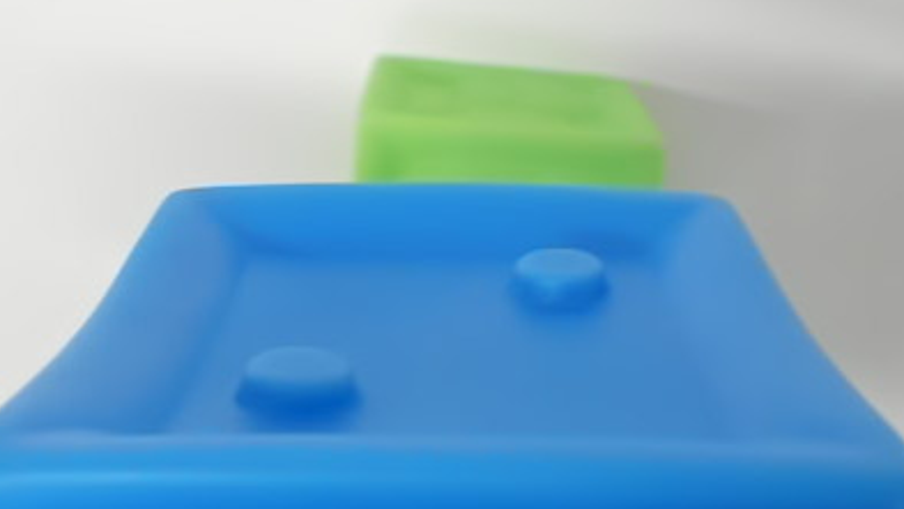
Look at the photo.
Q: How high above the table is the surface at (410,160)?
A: Approximately 5.3cm
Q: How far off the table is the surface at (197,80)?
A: Approximately 0.0cm
